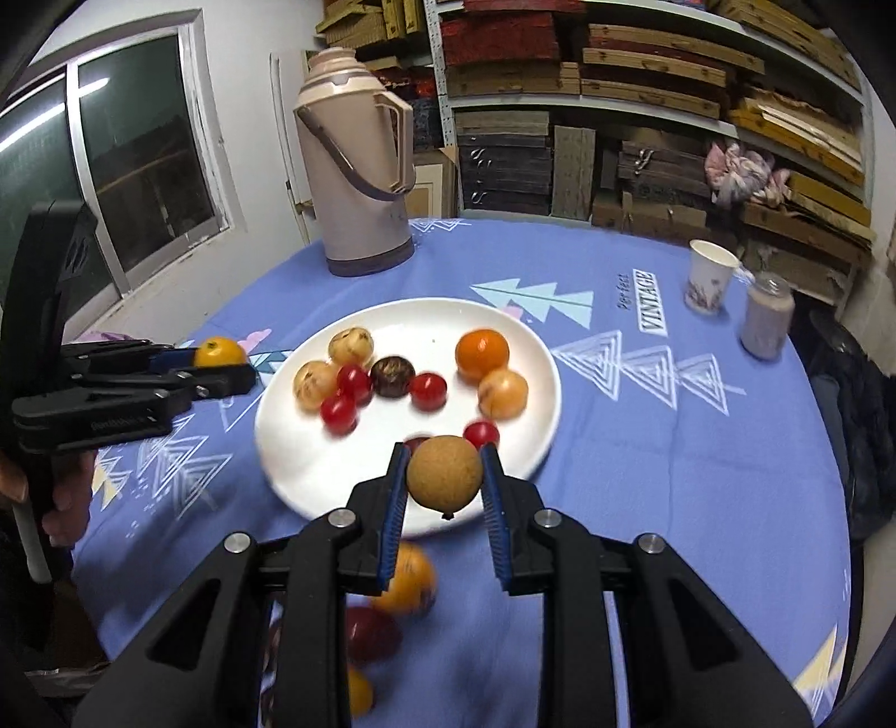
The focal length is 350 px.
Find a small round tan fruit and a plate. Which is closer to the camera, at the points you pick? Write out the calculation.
Small round tan fruit: at (444, 474), depth ≈ 10.1 cm
Plate: at (279, 448), depth ≈ 25.8 cm
Comparison: 10.1 < 25.8
Answer: small round tan fruit
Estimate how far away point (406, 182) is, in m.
0.480
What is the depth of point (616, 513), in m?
0.204
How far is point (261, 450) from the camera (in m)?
0.239
